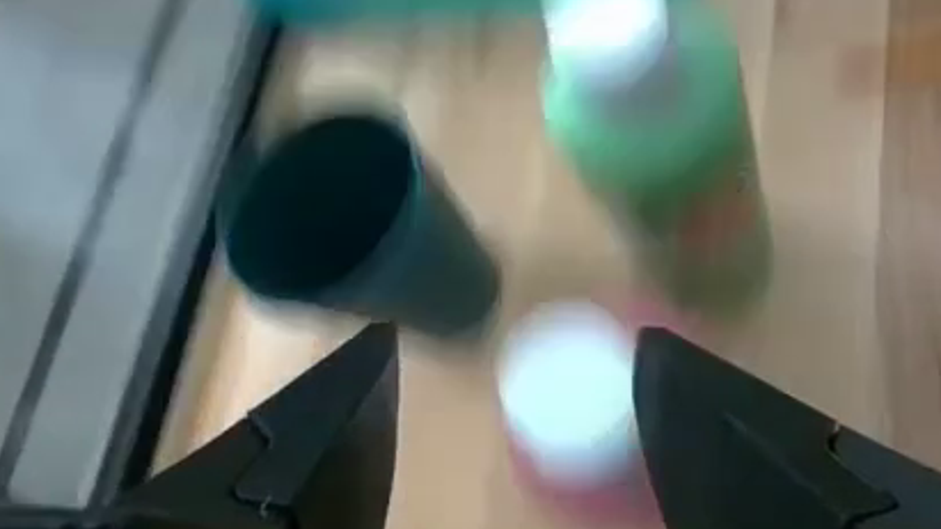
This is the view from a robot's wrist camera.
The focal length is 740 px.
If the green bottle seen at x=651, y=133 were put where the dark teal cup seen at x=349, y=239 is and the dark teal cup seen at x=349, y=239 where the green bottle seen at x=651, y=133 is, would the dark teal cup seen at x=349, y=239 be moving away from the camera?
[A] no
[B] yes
[A] no
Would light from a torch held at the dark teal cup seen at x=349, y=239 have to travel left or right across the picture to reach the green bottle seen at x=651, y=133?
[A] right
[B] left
[A] right
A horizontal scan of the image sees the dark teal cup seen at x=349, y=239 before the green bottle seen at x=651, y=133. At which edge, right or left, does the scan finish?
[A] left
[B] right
[B] right
